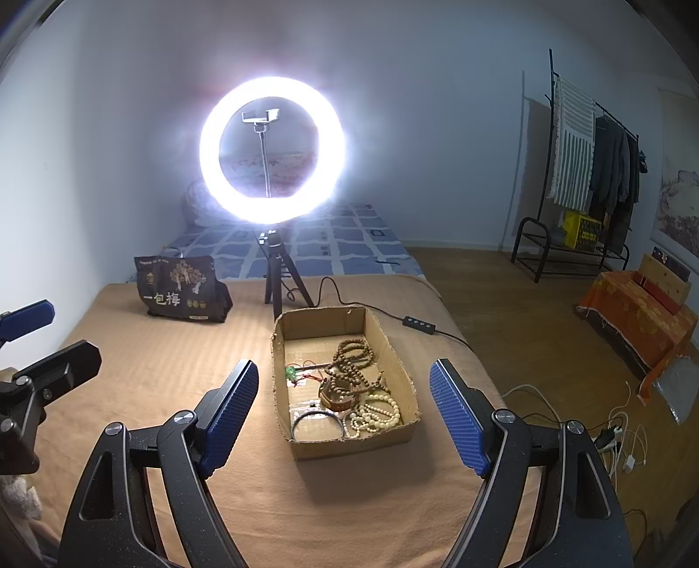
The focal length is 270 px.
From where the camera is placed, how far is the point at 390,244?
101.1 centimetres

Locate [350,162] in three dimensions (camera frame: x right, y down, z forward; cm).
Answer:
(3.9, -80.0, 154.6)

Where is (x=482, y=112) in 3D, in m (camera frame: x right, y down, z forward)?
(0.951, -1.222, 1.370)

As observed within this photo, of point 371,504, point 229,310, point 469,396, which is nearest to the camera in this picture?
point 469,396

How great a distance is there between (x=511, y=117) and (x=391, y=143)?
99.2cm

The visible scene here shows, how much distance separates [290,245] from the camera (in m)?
0.967

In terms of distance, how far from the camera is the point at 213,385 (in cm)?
38.3

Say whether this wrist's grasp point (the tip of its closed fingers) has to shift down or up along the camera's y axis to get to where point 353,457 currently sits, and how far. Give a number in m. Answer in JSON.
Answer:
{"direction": "down", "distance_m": 0.177}

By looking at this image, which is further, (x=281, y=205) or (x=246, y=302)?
(x=246, y=302)

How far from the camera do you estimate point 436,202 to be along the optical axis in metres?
1.722

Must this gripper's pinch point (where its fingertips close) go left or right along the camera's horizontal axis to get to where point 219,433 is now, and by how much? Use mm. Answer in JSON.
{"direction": "left", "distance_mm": 41}

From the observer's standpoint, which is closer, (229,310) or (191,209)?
(229,310)

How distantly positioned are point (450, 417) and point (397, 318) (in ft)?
1.591

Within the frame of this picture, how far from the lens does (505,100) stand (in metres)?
1.305

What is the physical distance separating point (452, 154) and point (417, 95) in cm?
47.2

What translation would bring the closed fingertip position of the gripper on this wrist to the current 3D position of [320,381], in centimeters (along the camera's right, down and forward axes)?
(-3.9, 10.7, 27.8)

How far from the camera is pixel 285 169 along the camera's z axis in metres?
1.084

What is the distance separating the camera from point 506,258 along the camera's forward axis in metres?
1.789

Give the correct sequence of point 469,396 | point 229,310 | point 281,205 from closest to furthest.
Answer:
point 469,396 → point 281,205 → point 229,310

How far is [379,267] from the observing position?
2.658 feet

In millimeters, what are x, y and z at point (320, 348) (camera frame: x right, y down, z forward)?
(-42, 104, 471)

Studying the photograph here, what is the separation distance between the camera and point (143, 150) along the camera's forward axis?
705 millimetres

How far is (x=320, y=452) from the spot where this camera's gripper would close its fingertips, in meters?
0.216

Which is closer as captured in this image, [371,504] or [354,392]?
[371,504]

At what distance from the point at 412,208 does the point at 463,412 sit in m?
1.810

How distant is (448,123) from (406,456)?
6.024ft

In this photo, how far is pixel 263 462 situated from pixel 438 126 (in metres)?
1.872
